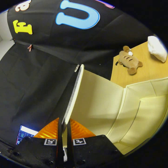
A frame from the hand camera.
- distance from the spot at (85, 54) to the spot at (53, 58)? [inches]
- 16.1 inches
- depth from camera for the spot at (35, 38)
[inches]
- 25.2 inches
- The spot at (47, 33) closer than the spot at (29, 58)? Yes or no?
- Yes
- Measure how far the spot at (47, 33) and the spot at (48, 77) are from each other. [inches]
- 22.6 inches
